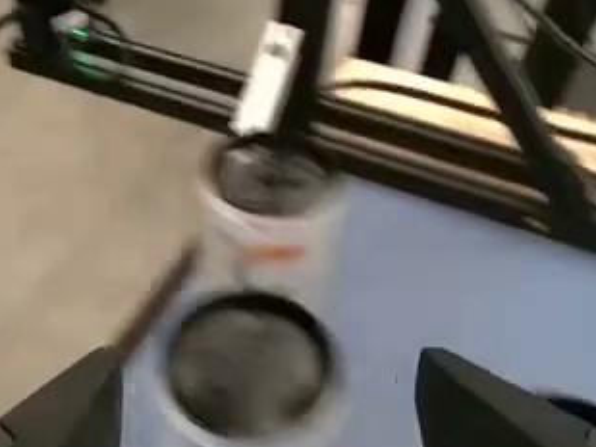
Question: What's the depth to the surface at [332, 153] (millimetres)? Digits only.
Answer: 517

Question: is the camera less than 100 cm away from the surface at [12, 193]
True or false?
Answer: False

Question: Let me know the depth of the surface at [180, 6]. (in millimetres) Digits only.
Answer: 2455

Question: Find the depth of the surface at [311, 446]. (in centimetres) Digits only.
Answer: 18.0

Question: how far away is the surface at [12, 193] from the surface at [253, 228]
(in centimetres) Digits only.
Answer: 155.0

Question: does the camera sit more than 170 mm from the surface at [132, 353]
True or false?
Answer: True

